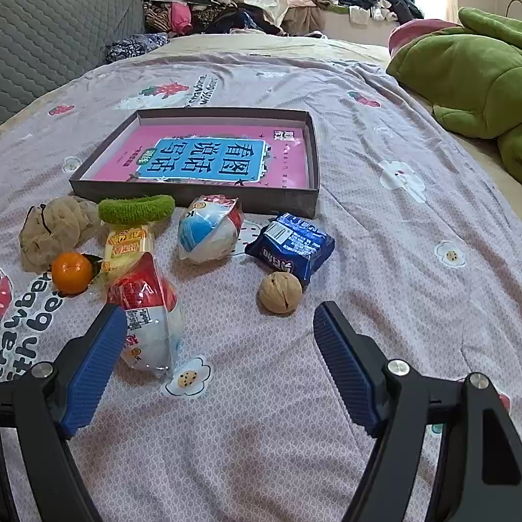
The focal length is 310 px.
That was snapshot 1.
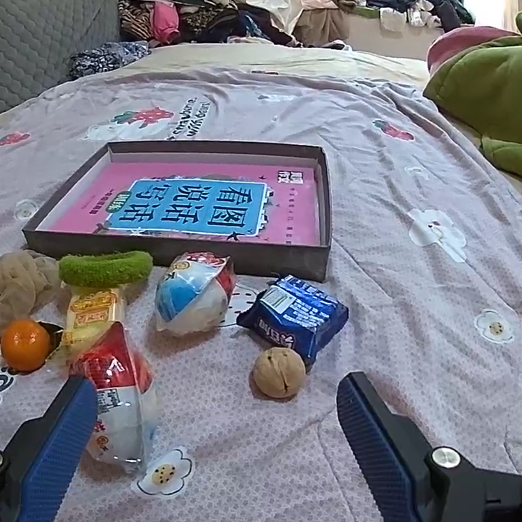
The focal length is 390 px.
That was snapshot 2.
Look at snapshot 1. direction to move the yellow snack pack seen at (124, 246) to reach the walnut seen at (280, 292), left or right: right
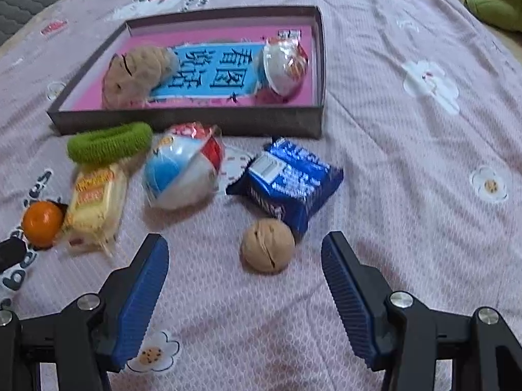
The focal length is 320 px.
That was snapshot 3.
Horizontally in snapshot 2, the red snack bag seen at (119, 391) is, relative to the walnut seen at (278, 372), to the left.
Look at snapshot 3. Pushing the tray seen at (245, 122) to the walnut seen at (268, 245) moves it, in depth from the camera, closer
